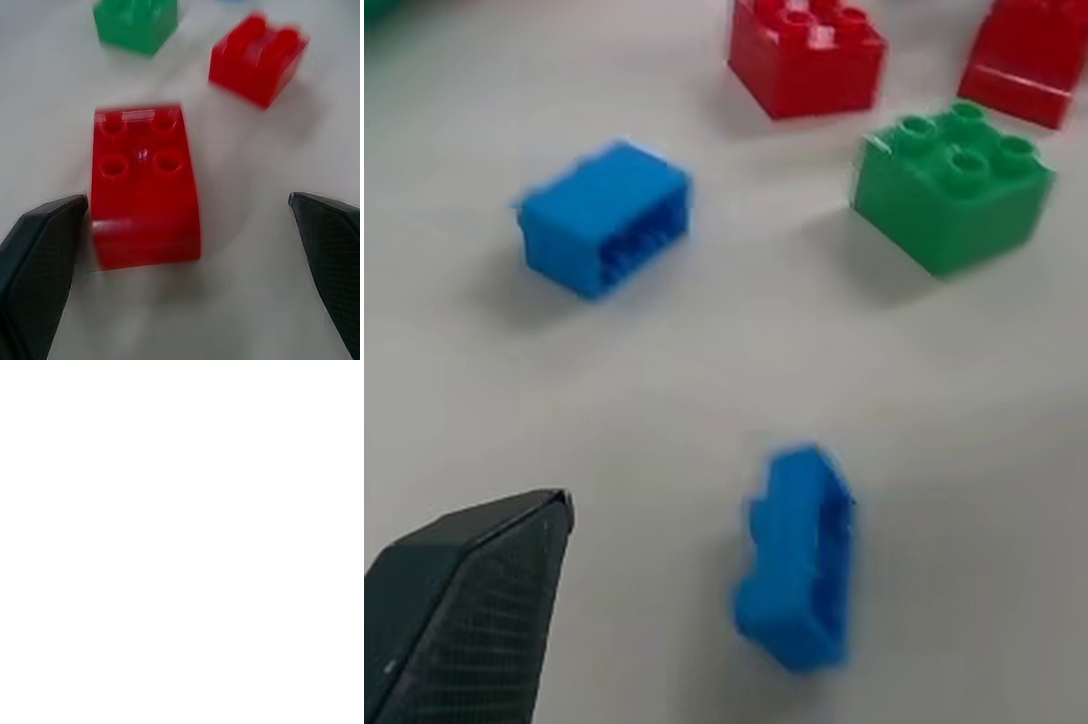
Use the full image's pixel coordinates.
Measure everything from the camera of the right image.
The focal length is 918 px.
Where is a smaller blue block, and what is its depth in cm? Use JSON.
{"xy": [795, 560], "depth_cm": 12.8}
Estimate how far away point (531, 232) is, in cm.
17.9
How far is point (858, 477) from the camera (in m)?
0.155
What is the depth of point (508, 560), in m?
0.081
